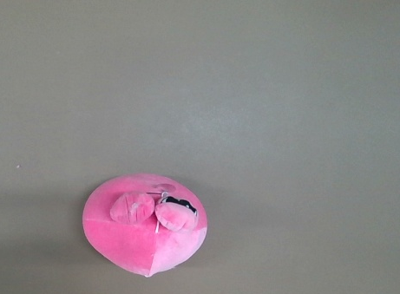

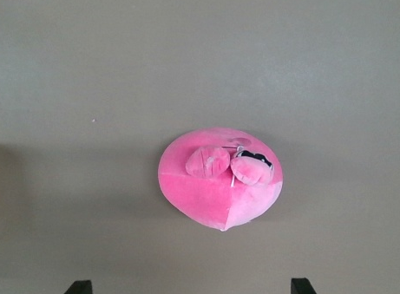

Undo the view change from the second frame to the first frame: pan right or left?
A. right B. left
B. left
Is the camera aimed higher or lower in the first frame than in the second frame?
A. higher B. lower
A. higher
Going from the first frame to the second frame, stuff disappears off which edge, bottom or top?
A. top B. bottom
A. top
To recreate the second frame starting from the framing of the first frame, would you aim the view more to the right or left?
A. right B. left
B. left
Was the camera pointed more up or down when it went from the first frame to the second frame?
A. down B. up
A. down
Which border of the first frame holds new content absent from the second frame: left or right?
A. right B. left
A. right
